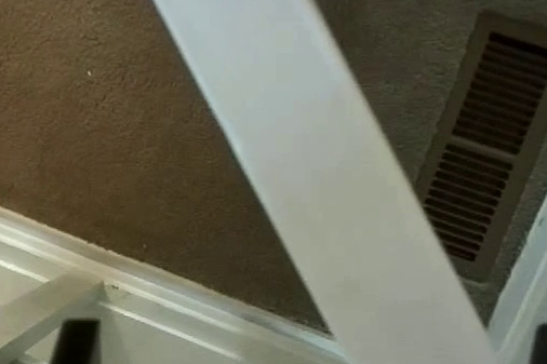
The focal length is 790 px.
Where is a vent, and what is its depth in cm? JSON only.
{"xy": [517, 62], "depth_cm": 104.5}
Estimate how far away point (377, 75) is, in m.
1.074
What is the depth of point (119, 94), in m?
1.129
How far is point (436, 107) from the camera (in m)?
1.070
